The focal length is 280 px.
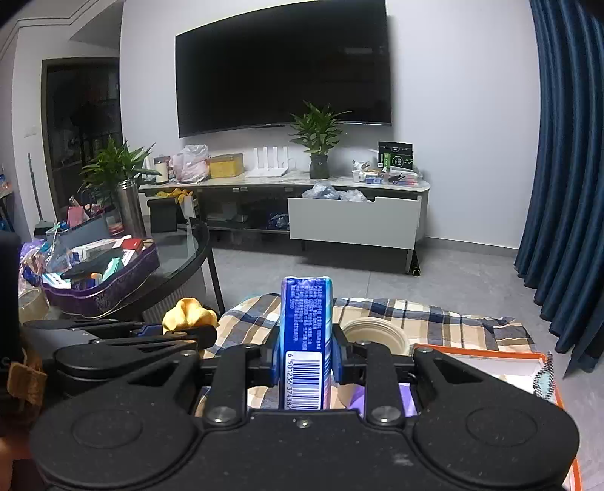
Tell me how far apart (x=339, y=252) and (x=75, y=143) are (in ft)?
11.571

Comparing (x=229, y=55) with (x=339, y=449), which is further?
(x=229, y=55)

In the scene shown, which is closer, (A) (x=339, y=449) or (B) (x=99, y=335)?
(A) (x=339, y=449)

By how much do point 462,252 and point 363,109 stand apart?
1.081 meters

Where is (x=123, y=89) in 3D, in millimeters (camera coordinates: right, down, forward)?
(-1600, -1545, 1745)

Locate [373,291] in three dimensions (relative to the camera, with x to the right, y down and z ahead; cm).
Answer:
(33.4, 13.0, 130.9)

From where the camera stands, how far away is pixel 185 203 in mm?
1530

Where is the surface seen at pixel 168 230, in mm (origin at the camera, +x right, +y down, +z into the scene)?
(-429, -104, 820)

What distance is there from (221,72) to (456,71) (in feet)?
4.741

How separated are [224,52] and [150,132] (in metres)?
0.908

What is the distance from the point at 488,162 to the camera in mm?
1330

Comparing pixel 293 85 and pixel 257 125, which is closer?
pixel 293 85

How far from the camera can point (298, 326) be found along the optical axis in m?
0.118

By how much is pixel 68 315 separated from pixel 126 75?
2.399 metres

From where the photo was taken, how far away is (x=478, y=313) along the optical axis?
1.092 metres

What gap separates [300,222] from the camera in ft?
4.425

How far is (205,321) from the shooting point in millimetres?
217

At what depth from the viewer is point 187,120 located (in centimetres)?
167.1

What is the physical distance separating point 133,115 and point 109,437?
2.621 m

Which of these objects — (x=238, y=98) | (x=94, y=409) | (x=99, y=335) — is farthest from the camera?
(x=238, y=98)

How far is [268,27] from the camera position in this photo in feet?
4.100

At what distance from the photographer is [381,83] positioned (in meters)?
1.277

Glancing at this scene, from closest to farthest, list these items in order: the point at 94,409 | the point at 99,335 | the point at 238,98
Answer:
the point at 94,409
the point at 99,335
the point at 238,98
